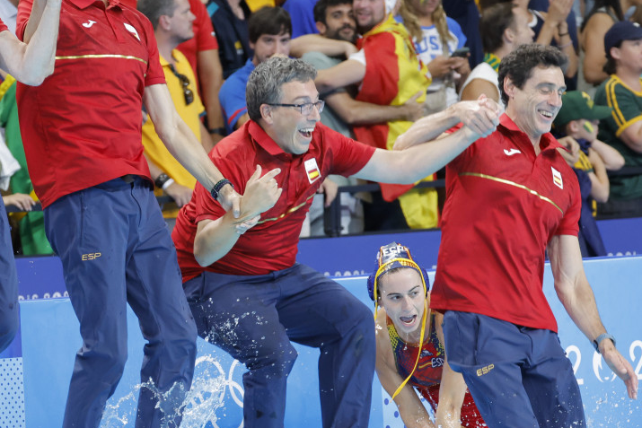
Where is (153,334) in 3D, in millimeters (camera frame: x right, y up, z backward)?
(-757, -546, -11227)

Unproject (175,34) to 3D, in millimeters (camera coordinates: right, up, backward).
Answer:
(-934, 1154, -15924)

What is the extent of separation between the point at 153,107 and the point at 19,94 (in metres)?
0.67

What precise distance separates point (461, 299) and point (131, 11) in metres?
2.21

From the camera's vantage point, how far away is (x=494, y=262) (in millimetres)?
12285

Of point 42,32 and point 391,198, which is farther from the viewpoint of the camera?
point 391,198

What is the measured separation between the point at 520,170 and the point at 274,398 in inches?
68.1

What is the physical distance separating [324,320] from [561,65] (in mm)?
1811

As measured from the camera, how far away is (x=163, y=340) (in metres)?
11.2

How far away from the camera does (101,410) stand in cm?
1123

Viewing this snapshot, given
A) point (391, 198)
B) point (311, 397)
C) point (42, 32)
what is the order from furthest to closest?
point (391, 198) > point (311, 397) > point (42, 32)

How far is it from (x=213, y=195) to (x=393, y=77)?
22.8 feet

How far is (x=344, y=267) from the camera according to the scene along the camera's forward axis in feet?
57.2

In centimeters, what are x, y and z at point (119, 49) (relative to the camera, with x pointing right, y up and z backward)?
(-91, 74, -1121)

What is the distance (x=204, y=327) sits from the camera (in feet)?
39.7

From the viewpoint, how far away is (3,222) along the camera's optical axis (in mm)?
11394

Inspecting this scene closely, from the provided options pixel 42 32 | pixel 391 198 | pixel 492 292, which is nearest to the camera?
pixel 42 32

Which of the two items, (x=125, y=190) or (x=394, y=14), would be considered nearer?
(x=125, y=190)

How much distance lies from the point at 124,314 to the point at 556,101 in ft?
9.09

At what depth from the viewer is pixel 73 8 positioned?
11.1 meters

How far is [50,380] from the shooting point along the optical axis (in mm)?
13880

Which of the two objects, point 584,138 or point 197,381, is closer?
point 197,381

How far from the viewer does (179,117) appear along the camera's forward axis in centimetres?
1165
